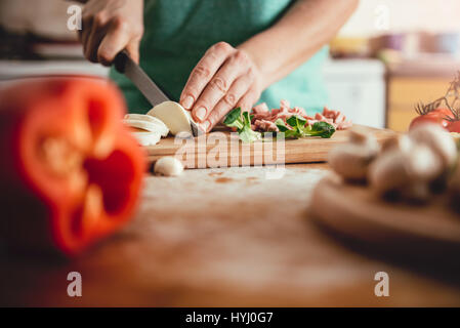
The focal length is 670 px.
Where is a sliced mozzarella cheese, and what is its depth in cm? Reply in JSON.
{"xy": [172, 117], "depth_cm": 85.7}
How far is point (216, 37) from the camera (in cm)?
107.0
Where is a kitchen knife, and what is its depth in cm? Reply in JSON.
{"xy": [145, 83], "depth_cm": 94.9}
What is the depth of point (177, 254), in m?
0.55
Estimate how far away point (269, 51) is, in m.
1.01
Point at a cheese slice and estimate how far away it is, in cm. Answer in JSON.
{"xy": [145, 123], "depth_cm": 80.9}
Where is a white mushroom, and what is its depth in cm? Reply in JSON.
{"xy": [406, 171], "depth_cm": 54.2}
